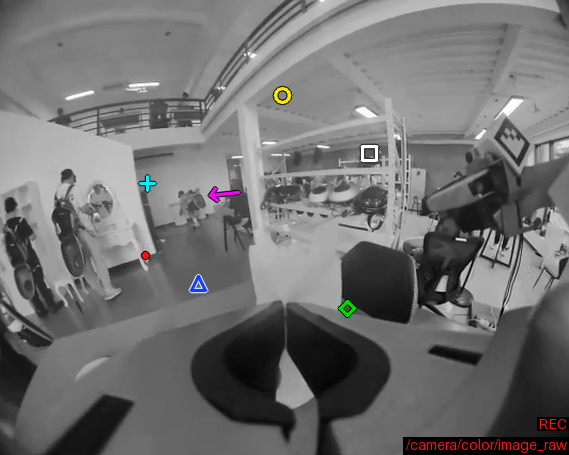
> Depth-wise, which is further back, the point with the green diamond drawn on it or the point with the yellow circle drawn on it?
the point with the yellow circle drawn on it
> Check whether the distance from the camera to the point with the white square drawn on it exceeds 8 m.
no
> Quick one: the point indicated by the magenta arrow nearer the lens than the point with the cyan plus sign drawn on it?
no
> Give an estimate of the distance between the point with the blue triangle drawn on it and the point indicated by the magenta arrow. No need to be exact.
4.2 m
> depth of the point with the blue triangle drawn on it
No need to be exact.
1.8 m
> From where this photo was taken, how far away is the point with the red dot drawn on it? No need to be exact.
2.4 m
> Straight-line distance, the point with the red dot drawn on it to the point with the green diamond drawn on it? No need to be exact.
3.3 m
